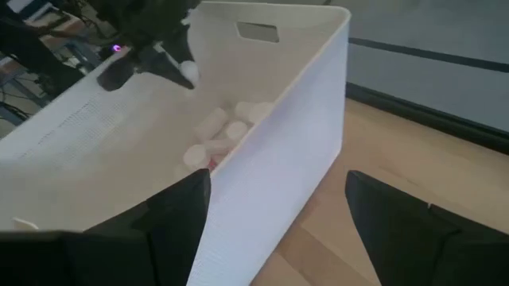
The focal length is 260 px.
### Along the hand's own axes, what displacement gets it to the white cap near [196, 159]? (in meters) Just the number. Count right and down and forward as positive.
(-0.099, 0.104, 0.264)

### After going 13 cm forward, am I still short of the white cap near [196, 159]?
yes

